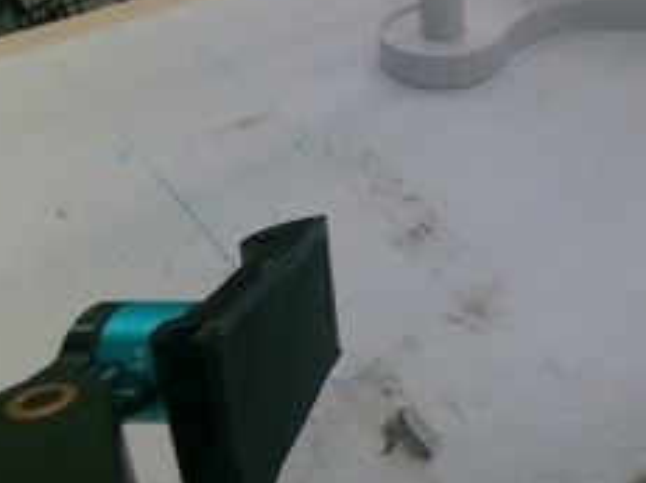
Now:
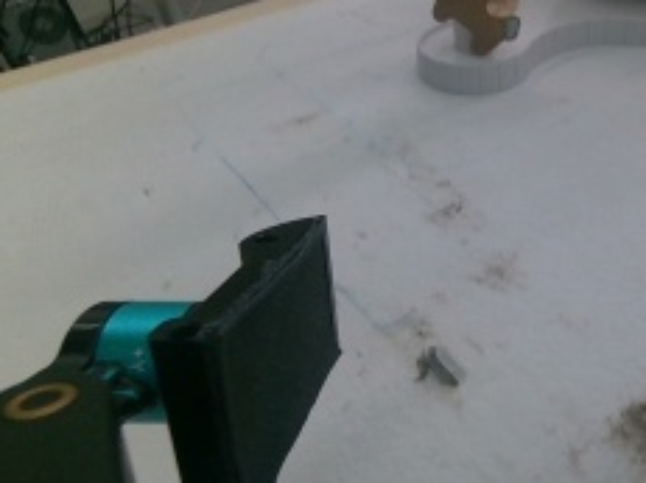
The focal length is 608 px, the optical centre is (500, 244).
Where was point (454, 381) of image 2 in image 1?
[427, 452]
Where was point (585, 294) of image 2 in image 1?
[579, 334]
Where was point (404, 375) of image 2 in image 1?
[367, 446]
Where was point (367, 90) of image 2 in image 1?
[323, 85]
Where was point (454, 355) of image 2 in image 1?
[427, 419]
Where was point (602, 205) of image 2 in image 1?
[594, 221]
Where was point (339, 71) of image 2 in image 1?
[292, 62]
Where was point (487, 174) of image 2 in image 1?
[462, 185]
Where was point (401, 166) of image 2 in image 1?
[362, 176]
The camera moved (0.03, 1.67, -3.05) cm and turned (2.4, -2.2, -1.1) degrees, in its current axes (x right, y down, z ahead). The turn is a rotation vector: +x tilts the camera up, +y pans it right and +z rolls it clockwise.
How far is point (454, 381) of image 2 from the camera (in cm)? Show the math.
Same point in image 1: (427, 452)
Lens distortion: small
With the camera's turn undone = (427, 452) rotated by (-2.4, 2.2, 1.1) degrees = (445, 479)
Shift in y = 479 − 381 = 98 px
Pixels from centre = 479 − 244 = 235 px
Depth = (focal length × move down − pixels from centre × move ahead) ÷ shift = (608 × 1.67 − 235 × (-3.05)) ÷ 98 = (1015.36 − (-716.75)) ÷ 98 = 1732.11 ÷ 98 = 17.7 cm
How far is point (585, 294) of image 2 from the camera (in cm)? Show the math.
Same point in image 1: (579, 334)
Lens distortion: small
With the camera's turn undone = (579, 334) rotated by (-2.4, 2.2, 1.1) degrees = (602, 363)
Shift in y = 363 − 294 = 69 px
Pixels from centre = 363 − 244 = 119 px
Depth = (focal length × move down − pixels from centre × move ahead) ÷ shift = (608 × 1.67 − 119 × (-3.05)) ÷ 69 = (1015.36 − (-362.95)) ÷ 69 = 1378.31 ÷ 69 = 20.0 cm
